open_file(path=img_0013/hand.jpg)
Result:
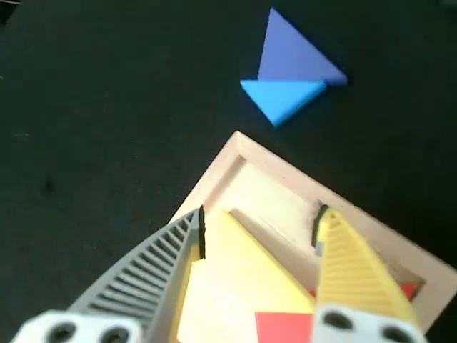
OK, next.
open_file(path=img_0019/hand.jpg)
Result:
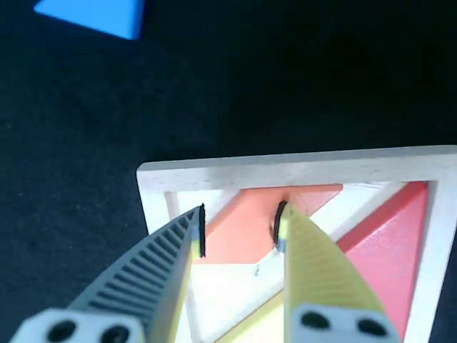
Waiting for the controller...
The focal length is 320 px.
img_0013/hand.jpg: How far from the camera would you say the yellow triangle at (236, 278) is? 16 cm, roughly.
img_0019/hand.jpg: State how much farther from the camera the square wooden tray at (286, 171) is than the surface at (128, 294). Just about 4 cm.
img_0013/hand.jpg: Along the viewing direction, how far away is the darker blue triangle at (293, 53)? About 17 cm from the camera.
